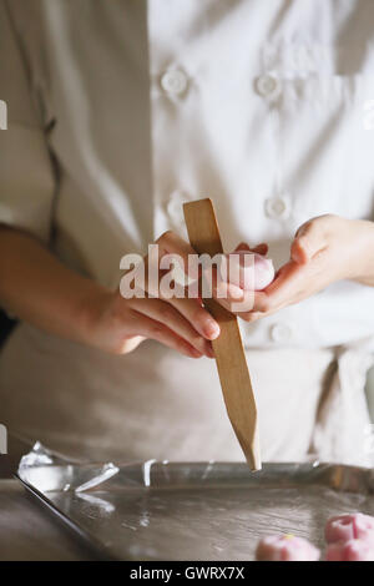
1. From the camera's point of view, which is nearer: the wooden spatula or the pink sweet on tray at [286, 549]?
the pink sweet on tray
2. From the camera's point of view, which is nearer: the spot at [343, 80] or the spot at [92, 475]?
the spot at [92, 475]
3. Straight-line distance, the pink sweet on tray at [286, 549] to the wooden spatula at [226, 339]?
20 centimetres
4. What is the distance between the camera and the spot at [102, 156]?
120 centimetres
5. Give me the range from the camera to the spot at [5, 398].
127 centimetres
